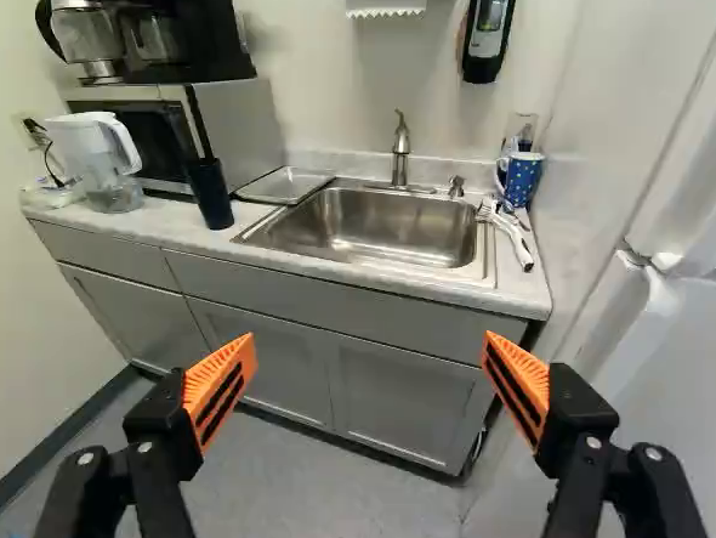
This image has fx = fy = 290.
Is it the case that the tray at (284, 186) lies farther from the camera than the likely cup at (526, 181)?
yes
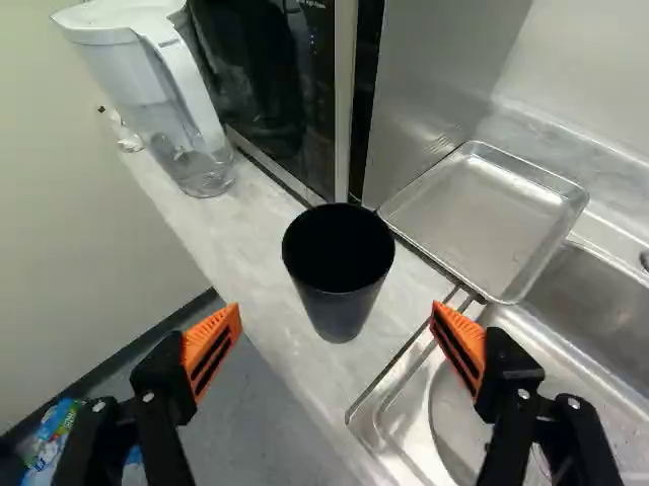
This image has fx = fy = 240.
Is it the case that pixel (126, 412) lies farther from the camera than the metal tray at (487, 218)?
no
